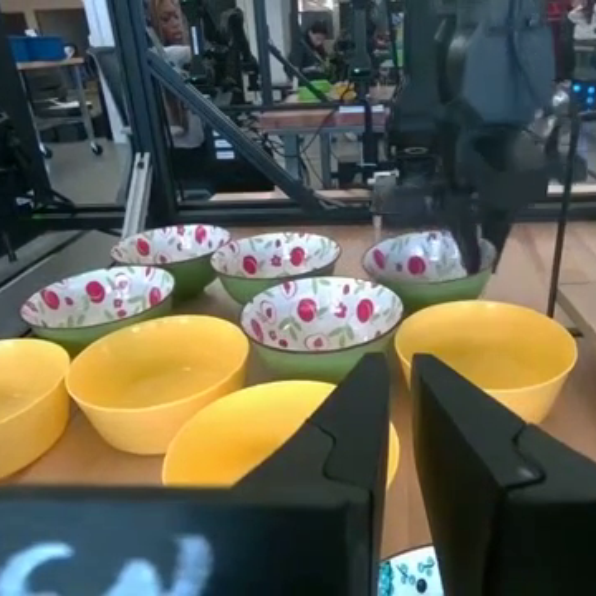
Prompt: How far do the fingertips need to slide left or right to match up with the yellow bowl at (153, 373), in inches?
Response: Looks like 6 inches left.

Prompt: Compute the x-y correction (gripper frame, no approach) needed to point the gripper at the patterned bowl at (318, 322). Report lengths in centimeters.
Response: Shift 3 centimeters left and 12 centimeters down.

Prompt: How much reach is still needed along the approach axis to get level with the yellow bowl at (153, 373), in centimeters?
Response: 27 centimeters along the approach axis.

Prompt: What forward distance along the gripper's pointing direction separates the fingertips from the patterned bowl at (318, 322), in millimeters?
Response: Roughly 310 millimeters.

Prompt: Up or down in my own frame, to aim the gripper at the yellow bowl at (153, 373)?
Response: Move down.

